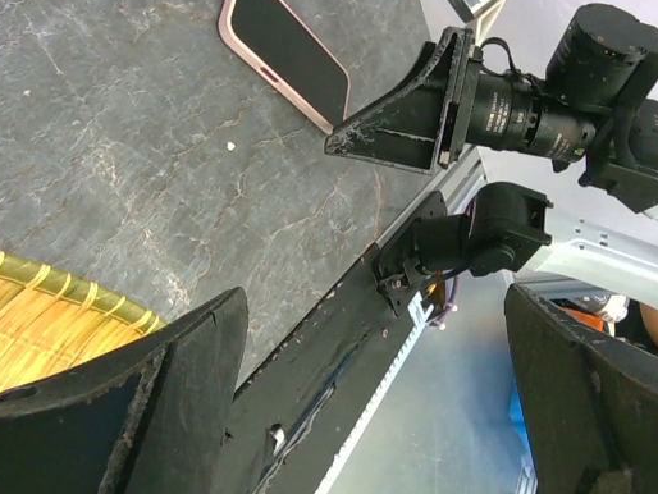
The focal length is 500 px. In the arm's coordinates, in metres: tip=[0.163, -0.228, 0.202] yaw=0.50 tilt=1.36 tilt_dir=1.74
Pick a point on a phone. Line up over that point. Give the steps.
Phone: at (259, 24)
Going straight down, the gripper lands at: (81, 328)
Gap right in the image ≈ 0.104 m
Gap up in the image ≈ 0.255 m
Image right, in the arm's axes = (cos(yaw), sin(yaw)) = (cos(0.50), sin(0.50)) = (0.878, 0.479)
Image up, in the arm's axes = (-sin(yaw), cos(yaw)) = (-0.479, 0.878)
Move = gap right × image right + gap up × image up = 0.104 × (0.878, 0.479) + 0.255 × (-0.479, 0.878) = (-0.031, 0.274) m
Goal = tip + move = (0.163, -0.228) + (-0.031, 0.274) = (0.132, 0.046) m
Length of the move = √((-0.031)² + 0.274²) = 0.276 m
Already lined up (within 0.02 m)? 0.276 ≥ 0.02, so no
